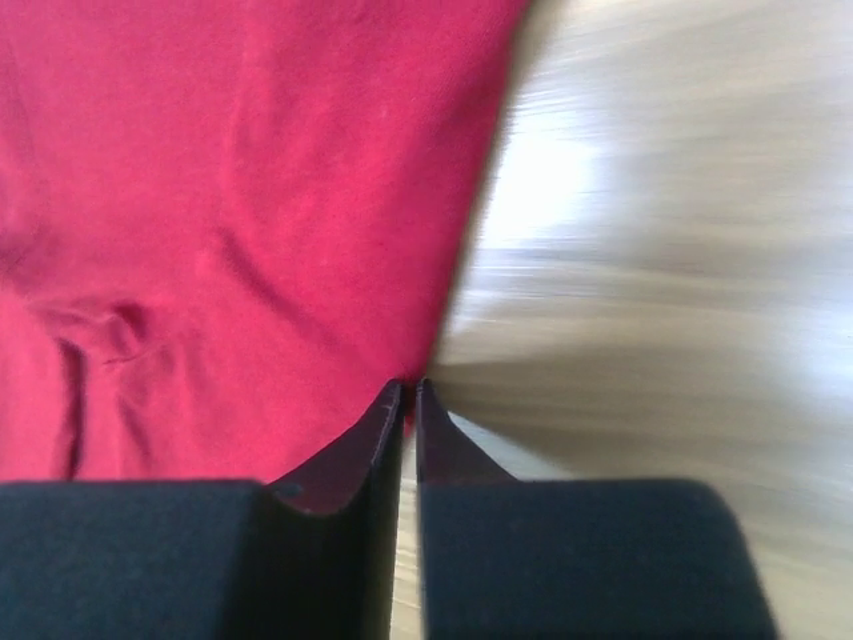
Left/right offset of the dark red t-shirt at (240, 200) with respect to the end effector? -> Left by 0.054 meters.
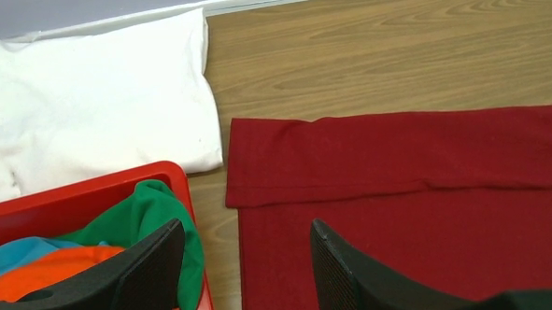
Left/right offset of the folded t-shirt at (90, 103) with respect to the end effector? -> Left by 0.189 meters.
